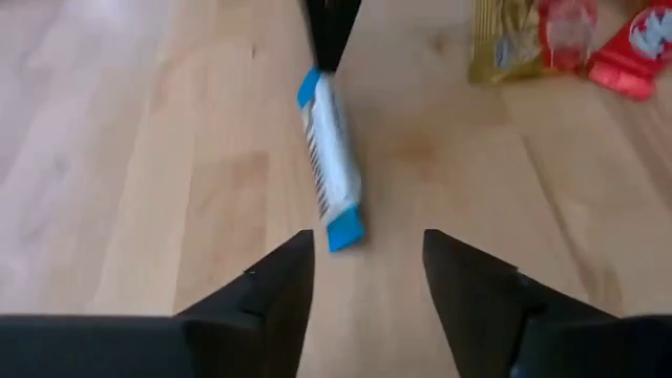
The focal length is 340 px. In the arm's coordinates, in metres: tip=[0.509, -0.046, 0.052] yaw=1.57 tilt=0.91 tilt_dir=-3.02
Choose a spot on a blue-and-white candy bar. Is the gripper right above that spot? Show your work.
Blue-and-white candy bar: pixel (330, 158)
Spot straight below the gripper: (378, 294)
Gap right in the image ≈ -0.017 m
Gap up in the image ≈ 0.056 m
Image right, in the arm's axes = (cos(yaw), sin(yaw)) = (cos(1.57), sin(1.57)) = (0.001, 1.000)
Image up, in the arm's axes = (-sin(yaw), cos(yaw)) = (-1.000, 0.001)
Move = gap right × image right + gap up × image up = -0.017 × (0.001, 1.000) + 0.056 × (-1.000, 0.001) = (-0.056, -0.017) m
Goal = tip + move = (0.509, -0.046) + (-0.056, -0.017) = (0.453, -0.063) m
Distance to move = √((-0.056)² + (-0.017)²) = 0.059 m
Lined up (within 0.02 m)? 0.059 ≥ 0.02, so no
